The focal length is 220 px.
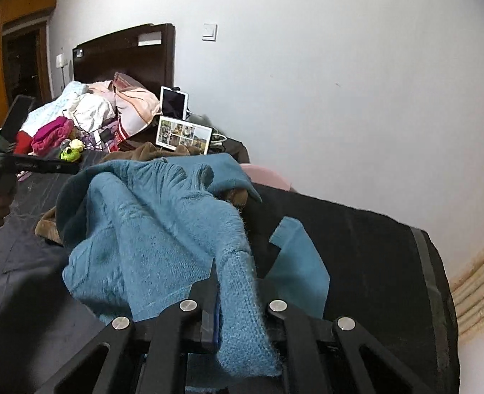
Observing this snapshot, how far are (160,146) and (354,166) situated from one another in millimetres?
852

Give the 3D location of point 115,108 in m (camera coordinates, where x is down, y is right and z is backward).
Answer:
(-0.553, -0.776, -1.129)

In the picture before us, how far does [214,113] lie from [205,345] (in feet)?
3.59

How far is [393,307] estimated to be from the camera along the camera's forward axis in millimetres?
276

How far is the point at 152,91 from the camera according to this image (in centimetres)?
110.3

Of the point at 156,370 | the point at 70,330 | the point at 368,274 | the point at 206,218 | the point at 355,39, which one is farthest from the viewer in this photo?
the point at 355,39

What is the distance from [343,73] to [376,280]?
0.71 meters

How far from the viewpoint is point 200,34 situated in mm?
829

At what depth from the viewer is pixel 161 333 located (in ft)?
0.19

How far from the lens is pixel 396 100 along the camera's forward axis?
60.9 centimetres

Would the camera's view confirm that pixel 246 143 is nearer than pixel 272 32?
No

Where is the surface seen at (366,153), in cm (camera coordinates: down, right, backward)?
(-18.0, 50.8, -78.1)

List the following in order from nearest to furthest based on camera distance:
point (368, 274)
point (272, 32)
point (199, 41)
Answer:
point (368, 274), point (272, 32), point (199, 41)

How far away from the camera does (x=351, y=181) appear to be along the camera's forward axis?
881 millimetres

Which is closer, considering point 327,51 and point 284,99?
point 327,51

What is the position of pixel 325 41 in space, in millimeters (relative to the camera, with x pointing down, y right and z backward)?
(-578, 315, -629)

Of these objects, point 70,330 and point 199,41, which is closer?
point 70,330

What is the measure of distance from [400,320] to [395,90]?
2.439ft

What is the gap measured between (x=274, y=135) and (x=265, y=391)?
931 mm

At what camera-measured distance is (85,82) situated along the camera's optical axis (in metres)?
1.30

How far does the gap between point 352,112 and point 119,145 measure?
3.478 ft

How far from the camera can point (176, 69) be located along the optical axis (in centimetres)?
99.6

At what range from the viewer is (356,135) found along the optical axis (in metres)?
0.77
